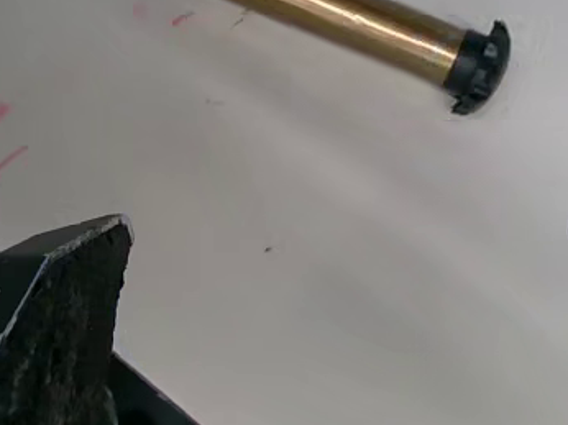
the black fitting located at (481, 63) breadth: 0.022 meters
approx. length of the black fitting located at (481, 63): 0.046 meters
